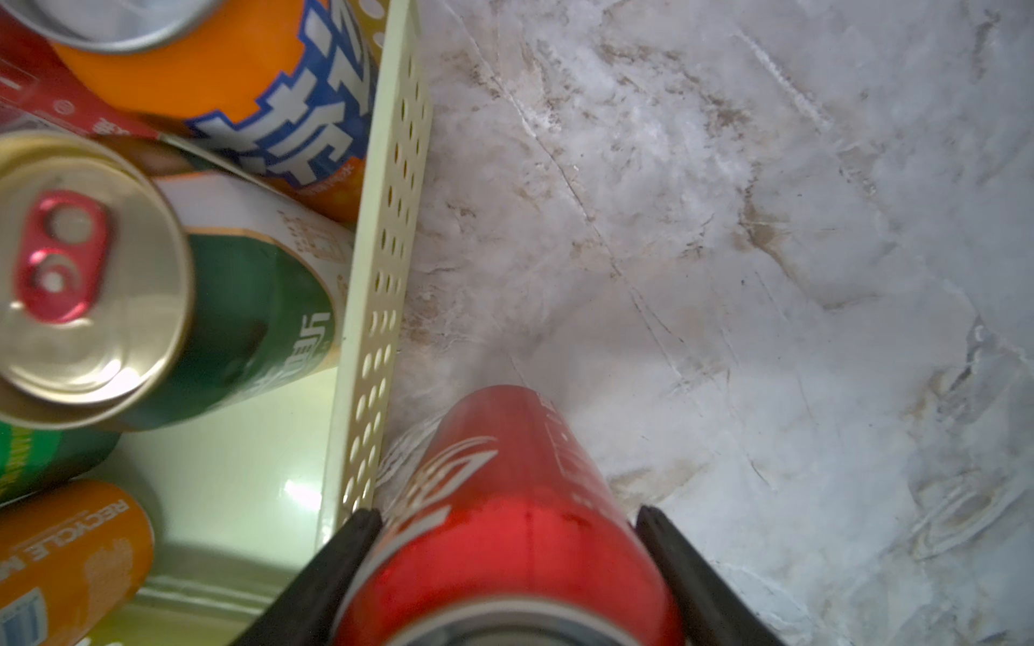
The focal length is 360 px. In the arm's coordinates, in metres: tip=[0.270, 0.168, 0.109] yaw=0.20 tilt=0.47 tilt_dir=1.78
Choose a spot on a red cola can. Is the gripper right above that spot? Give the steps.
Red cola can: at (508, 555)
Spot straight below the gripper: (512, 425)
Gap right in the image ≈ -0.001 m
Gap up in the image ≈ 0.015 m, ignoring height (the point only appears below the landing spot because of the viewpoint)
Image right, in the arm's axes = (cos(yaw), sin(yaw)) = (cos(0.20), sin(0.20)) = (0.980, 0.199)
Image up, in the arm's axes = (-sin(yaw), cos(yaw)) = (-0.199, 0.980)
Move = gap right · image right + gap up · image up = -0.001 · (0.980, 0.199) + 0.015 · (-0.199, 0.980) = (-0.004, 0.015) m
New position = tip + move = (0.270, 0.168) + (-0.004, 0.015) = (0.266, 0.183) m
Length of the move = √((-0.004)² + 0.015²) = 0.016 m
Lined up (within 0.02 m)? 0.016 < 0.02, so yes
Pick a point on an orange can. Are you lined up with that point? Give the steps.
Orange can: at (98, 546)
Spot straight below the gripper: (512, 425)
Gap right in the image ≈ -0.179 m
Gap up in the image ≈ -0.041 m
Image right, in the arm's axes = (cos(yaw), sin(yaw)) = (cos(0.20), sin(0.20)) = (0.980, 0.199)
Image up, in the arm's axes = (-sin(yaw), cos(yaw)) = (-0.199, 0.980)
Move = gap right · image right + gap up · image up = -0.179 · (0.980, 0.199) + (-0.041) · (-0.199, 0.980) = (-0.167, -0.076) m
New position = tip + move = (0.270, 0.168) + (-0.167, -0.076) = (0.103, 0.092) m
Length of the move = √((-0.167)² + (-0.076)²) = 0.183 m
Lined up (within 0.02 m)? 0.183 ≥ 0.02, so no
